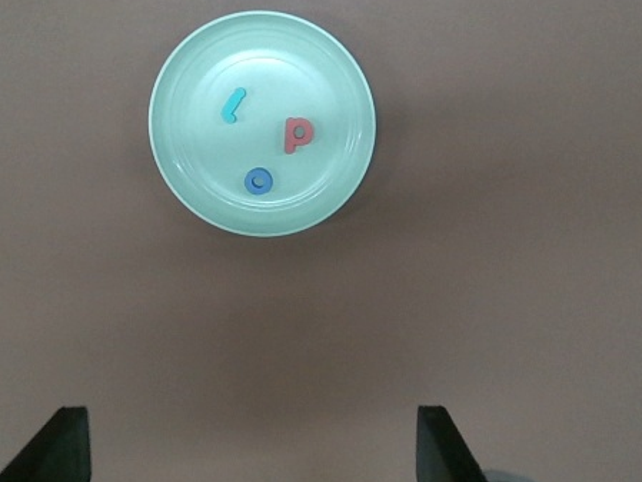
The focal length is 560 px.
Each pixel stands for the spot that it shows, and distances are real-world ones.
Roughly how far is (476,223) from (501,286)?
2.85 inches

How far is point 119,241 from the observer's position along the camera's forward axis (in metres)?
0.531

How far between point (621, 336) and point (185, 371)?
451 mm

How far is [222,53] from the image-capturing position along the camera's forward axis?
1.528 feet

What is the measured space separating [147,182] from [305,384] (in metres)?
0.265

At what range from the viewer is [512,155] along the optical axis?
0.516m

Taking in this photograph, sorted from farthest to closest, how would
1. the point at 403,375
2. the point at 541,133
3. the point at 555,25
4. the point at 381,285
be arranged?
the point at 403,375 → the point at 381,285 → the point at 541,133 → the point at 555,25

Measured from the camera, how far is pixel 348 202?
0.526m

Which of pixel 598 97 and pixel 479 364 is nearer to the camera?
pixel 598 97

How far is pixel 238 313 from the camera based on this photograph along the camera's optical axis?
1.846 feet

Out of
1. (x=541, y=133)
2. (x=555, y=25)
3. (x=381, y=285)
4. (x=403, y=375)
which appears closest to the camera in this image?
(x=555, y=25)

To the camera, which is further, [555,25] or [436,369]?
[436,369]

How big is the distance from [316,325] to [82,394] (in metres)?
0.265

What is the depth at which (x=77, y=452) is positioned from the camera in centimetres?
14.3

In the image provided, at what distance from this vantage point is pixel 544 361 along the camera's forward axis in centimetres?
59.3

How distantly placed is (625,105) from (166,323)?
48.2 cm

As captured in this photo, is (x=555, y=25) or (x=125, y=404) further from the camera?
(x=125, y=404)

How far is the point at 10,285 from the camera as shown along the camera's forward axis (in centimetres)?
54.4

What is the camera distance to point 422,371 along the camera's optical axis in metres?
0.592

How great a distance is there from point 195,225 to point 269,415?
22.7 centimetres

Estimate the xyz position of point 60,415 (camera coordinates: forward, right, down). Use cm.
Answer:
(14.2, -6.8, 4.5)

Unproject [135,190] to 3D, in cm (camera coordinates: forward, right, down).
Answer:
(51.5, -17.6, -4.7)

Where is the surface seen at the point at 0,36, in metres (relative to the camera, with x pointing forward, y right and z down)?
(0.461, -0.283, -0.180)
